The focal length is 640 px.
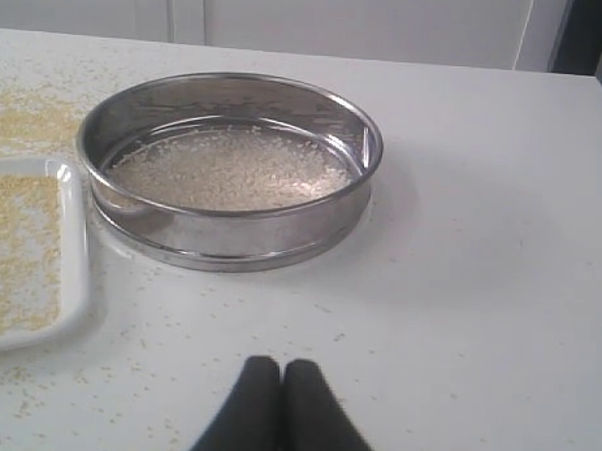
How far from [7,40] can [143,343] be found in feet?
1.584

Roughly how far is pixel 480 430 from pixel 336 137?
0.877 feet

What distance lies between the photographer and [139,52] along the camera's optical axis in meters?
0.679

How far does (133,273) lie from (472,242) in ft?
0.741

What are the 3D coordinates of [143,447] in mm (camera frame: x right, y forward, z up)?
(-73, 295, -103)

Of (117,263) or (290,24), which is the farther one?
(290,24)

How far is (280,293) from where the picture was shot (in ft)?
1.266

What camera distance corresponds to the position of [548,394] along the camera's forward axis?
0.337 meters

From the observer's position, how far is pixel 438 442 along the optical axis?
12.13 inches

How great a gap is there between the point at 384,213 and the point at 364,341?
0.421ft

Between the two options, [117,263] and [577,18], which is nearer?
[117,263]

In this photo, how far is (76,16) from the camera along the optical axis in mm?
1024

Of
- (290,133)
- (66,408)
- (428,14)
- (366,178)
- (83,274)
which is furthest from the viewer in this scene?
(428,14)

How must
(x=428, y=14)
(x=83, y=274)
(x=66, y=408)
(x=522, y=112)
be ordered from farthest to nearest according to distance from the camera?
1. (x=428, y=14)
2. (x=522, y=112)
3. (x=83, y=274)
4. (x=66, y=408)

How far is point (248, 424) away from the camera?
90 millimetres

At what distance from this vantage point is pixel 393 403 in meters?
0.325

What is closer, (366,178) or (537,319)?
(537,319)

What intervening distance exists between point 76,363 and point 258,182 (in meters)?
0.205

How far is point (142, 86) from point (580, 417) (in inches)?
14.72

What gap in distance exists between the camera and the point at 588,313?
0.389m

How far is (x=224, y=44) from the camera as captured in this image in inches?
41.40

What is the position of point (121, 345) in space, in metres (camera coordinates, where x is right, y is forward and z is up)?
(-0.097, 0.344, -0.065)

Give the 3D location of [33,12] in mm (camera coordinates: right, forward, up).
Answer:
(-427, 1020, 340)
